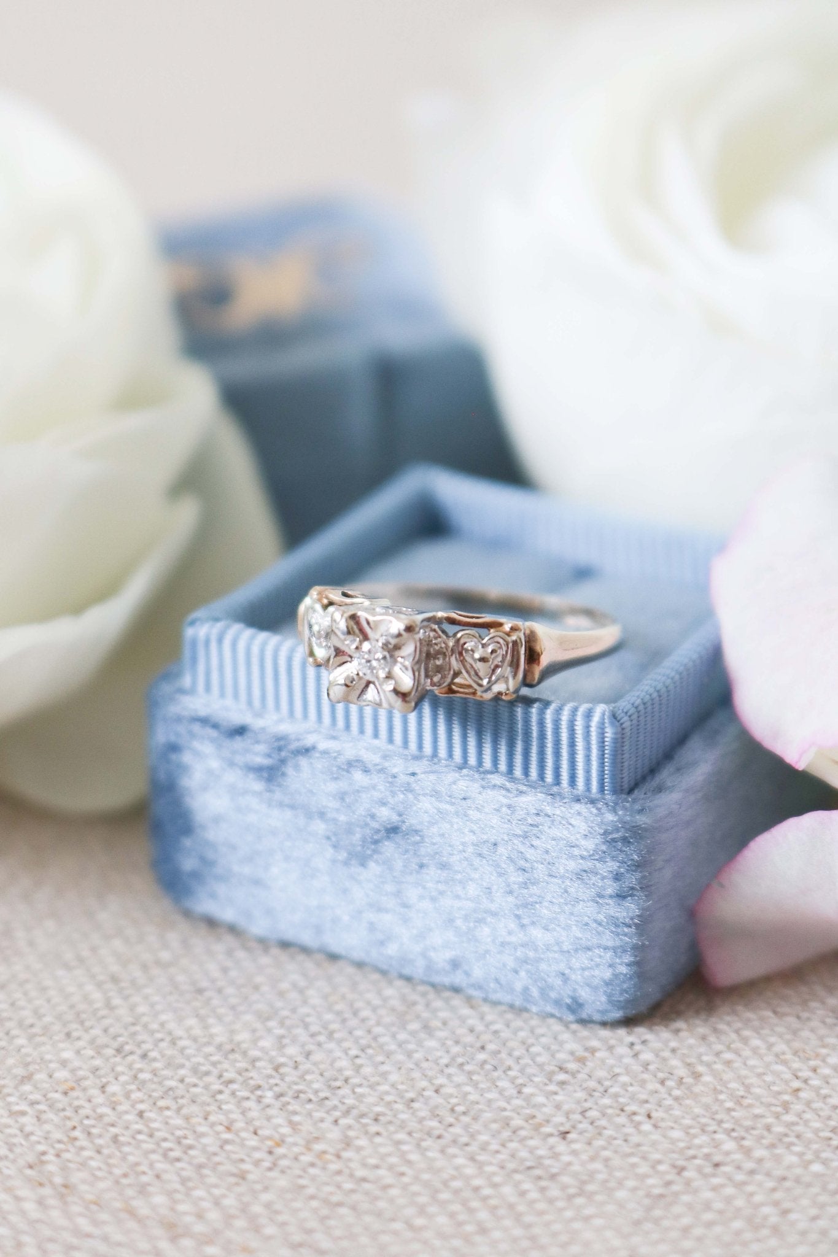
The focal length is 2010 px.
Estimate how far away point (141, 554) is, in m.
0.15
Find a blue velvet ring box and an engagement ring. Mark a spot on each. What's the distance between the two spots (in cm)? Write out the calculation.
Blue velvet ring box: pixel (463, 779), depth: about 12.9 cm
Engagement ring: pixel (444, 642), depth: about 12.6 cm
Offset across the image: about 0.9 cm
Depth offset = 12.9 - 12.6 = 0.3 cm
Straight-line distance = sqrt(offset across the image^2 + depth offset^2) = sqrt(0.9^2 + 0.3^2) = 0.9 cm
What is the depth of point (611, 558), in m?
0.15
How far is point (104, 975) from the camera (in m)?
0.14
